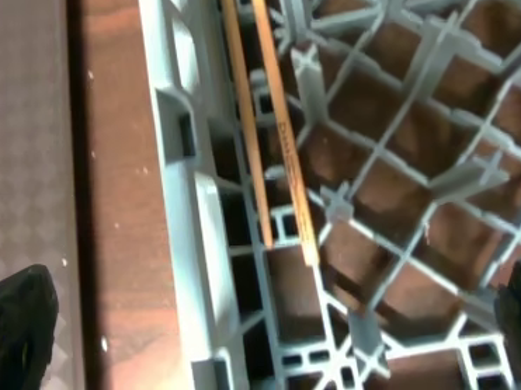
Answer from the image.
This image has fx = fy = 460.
[request] What's the distance from my viewpoint to the chopsticks at (278, 100)? (in inches)
[reply] Roughly 9.6 inches.
